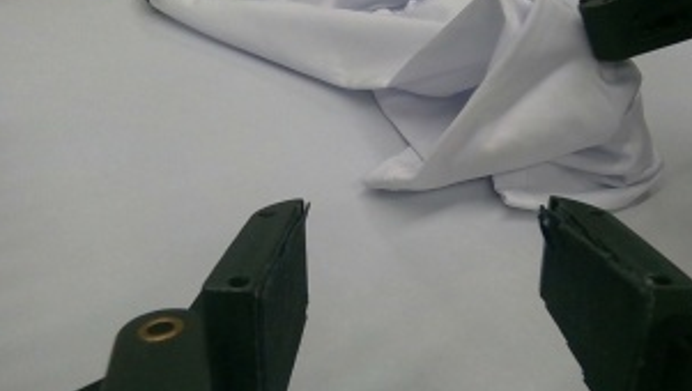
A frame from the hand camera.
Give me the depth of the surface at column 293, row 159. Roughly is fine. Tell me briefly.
About 0.22 m.
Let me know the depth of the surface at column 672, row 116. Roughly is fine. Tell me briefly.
0.26 m or so.
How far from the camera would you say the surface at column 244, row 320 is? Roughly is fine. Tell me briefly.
Roughly 0.07 m.
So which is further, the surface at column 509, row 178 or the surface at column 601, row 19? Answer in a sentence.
It would be the surface at column 509, row 178.
